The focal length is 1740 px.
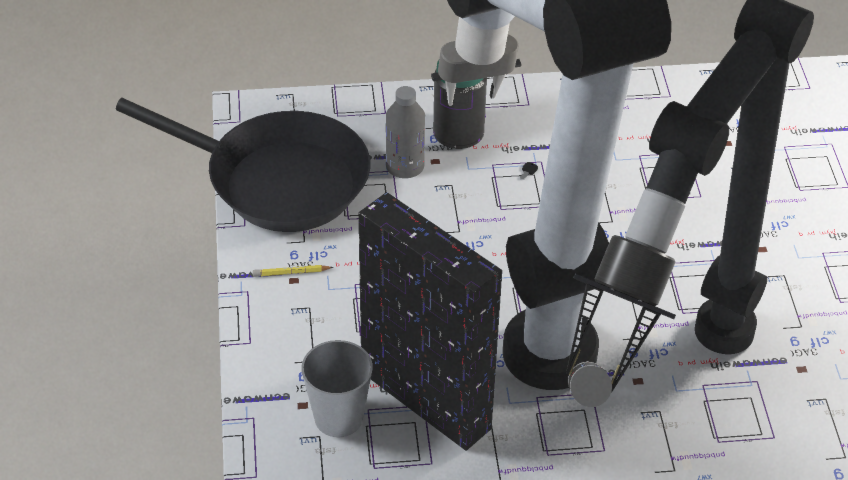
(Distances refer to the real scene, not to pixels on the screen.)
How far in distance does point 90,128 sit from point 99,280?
46.9 centimetres

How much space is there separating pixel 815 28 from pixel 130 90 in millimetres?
1635

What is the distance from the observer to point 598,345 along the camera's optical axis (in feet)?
7.764

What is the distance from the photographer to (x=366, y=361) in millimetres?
2257

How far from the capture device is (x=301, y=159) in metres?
2.653

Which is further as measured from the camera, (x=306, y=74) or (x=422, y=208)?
(x=306, y=74)

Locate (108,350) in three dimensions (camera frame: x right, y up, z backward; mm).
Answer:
(-626, -219, -3457)

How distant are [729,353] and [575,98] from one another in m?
0.583

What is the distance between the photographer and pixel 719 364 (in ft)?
7.833

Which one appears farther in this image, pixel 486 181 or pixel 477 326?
pixel 486 181

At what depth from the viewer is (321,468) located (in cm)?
225.6

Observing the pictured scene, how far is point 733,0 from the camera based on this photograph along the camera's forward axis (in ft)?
13.975

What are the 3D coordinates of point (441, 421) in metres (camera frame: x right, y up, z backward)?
(0.023, -0.238, -2.282)

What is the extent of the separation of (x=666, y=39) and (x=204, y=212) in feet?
6.487

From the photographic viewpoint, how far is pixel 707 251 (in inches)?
99.84

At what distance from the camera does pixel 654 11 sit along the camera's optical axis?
74.08 inches

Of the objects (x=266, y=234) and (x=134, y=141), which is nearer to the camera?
(x=266, y=234)
